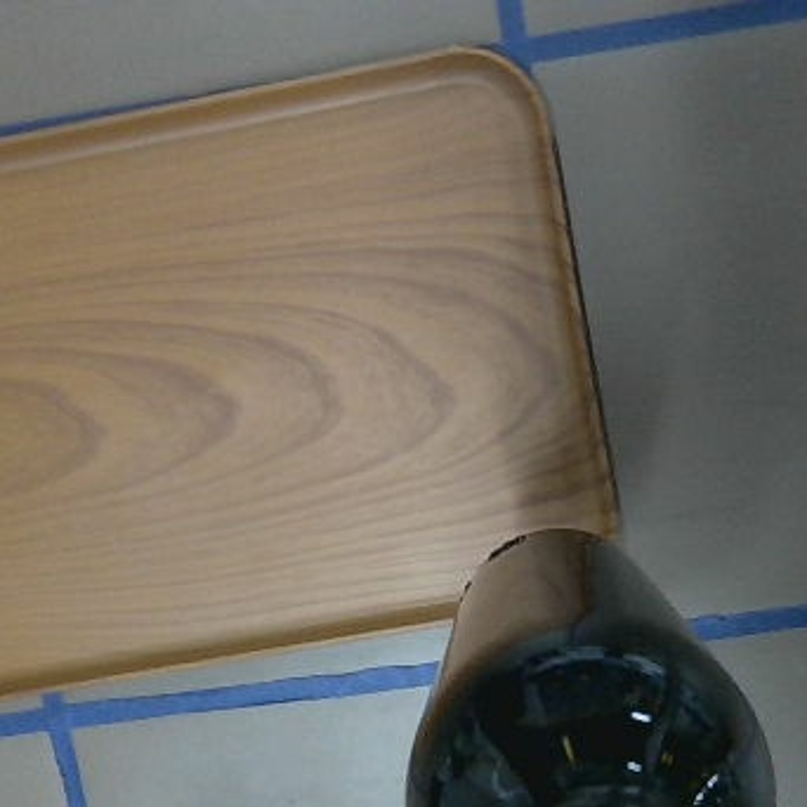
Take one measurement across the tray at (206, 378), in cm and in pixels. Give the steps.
True size ≈ 22.3 cm
Edges: (159, 108), (261, 648)
Size in the image = √((261 - 159)² + (648 - 108)²) = 550 px
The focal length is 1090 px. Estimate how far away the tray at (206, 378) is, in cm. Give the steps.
Depth = focal length × true size / size in the image = 1090 × 22.3 / 550 = 44.2 cm
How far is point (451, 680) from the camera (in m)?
0.22
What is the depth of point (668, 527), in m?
0.46
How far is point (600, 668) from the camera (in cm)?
20.8
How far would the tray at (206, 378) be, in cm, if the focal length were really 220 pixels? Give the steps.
Depth = focal length × true size / size in the image = 220 × 22.3 / 550 = 8.9 cm
